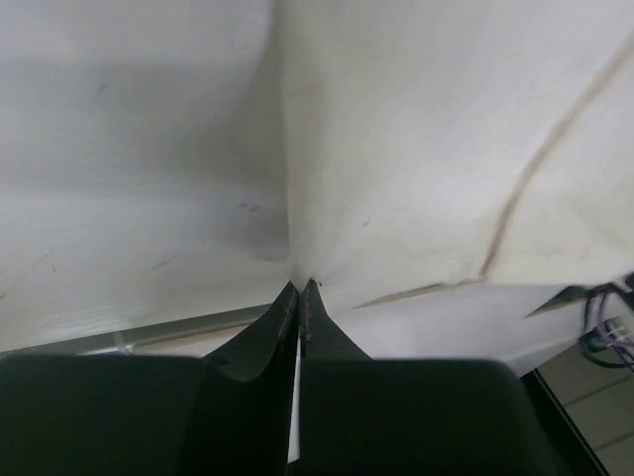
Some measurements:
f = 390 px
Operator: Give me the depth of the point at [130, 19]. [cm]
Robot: 9.4
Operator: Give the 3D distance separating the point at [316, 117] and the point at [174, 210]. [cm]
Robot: 6.3
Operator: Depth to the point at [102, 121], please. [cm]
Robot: 11.1
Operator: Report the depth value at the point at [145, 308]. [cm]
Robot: 18.9
